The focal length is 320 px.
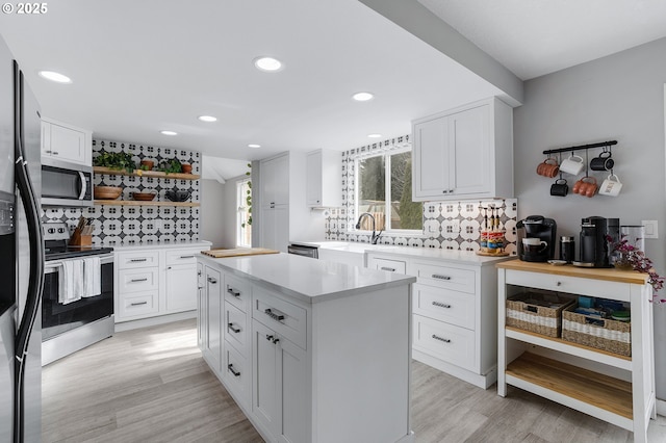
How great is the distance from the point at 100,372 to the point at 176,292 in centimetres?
136

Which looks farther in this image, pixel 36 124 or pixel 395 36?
pixel 395 36

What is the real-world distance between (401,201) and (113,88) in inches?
116

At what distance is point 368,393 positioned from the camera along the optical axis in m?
1.51

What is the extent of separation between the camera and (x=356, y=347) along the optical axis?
57.9 inches

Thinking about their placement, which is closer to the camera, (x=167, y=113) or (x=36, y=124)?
(x=36, y=124)

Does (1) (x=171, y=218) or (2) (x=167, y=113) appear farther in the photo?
(1) (x=171, y=218)

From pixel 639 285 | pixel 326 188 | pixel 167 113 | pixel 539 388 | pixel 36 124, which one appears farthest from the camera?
pixel 326 188

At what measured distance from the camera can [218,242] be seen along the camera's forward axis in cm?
853

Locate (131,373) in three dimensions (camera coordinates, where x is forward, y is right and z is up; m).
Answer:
(2.55, -1.59, -1.20)

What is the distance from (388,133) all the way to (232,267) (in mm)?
2419

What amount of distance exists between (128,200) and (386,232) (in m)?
3.28

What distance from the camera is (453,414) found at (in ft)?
6.65

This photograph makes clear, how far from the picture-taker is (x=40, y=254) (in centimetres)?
109

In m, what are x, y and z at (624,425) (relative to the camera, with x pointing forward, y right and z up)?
(1.75, 1.58, -1.11)

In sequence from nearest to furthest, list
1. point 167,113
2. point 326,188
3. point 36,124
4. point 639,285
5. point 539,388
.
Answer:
point 36,124 → point 639,285 → point 539,388 → point 167,113 → point 326,188

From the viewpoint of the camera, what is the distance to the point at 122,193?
13.3 feet

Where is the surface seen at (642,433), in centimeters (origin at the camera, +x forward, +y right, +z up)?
(170, 162, -111)

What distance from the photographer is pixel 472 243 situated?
10.0ft

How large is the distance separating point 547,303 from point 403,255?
110 centimetres

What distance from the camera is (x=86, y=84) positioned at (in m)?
2.30

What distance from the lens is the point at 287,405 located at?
4.83ft

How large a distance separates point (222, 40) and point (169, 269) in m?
2.96
